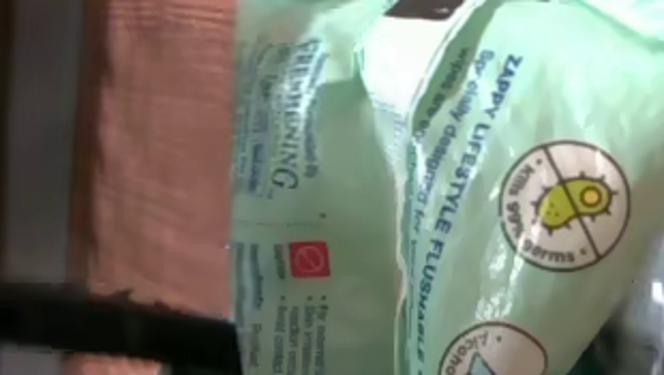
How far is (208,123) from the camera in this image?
0.750 ft

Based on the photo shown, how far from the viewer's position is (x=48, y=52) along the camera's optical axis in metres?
0.312

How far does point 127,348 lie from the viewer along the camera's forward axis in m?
0.120

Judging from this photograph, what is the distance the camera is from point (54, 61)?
1.032ft

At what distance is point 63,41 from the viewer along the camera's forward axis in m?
0.315

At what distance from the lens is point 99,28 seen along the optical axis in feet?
0.992

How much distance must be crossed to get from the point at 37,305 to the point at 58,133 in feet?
0.761

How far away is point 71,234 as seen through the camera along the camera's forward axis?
0.329 meters

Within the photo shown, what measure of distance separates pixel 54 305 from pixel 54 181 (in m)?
0.231

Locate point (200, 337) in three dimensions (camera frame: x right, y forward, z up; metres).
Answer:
(-0.023, 0.131, -0.027)

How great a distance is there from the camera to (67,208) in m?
0.329

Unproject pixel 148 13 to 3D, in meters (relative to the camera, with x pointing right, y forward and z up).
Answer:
(-0.063, 0.265, 0.061)
